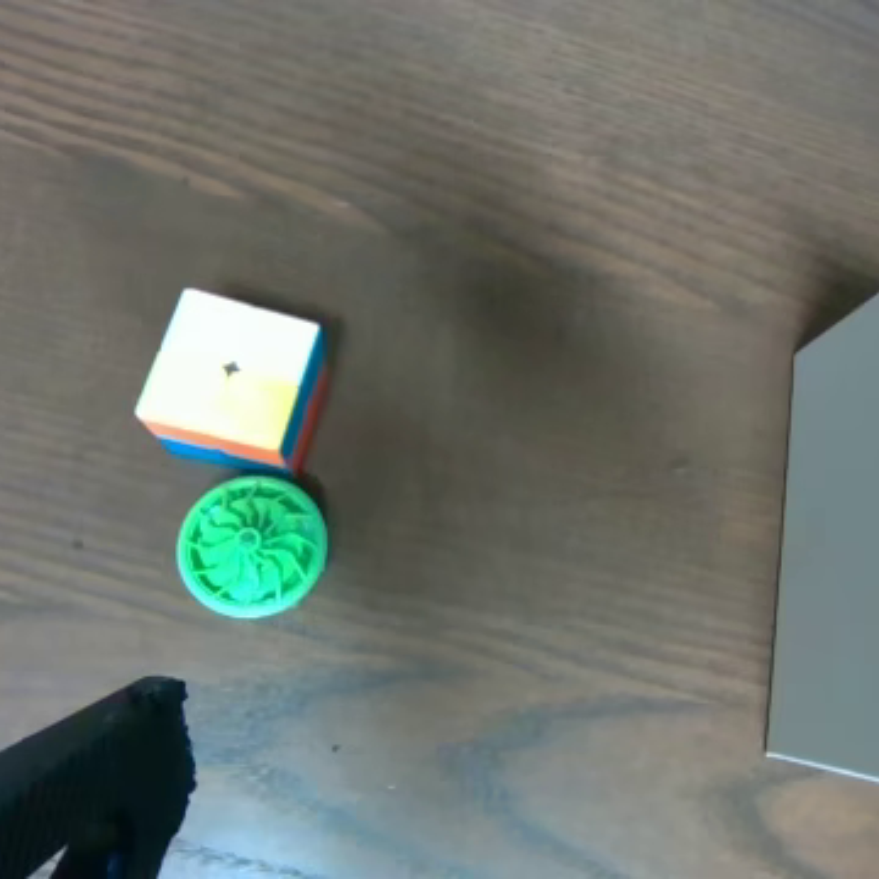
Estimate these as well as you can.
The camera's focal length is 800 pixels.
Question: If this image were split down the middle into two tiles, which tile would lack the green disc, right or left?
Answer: Right.

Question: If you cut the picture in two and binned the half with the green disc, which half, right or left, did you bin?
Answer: Left.

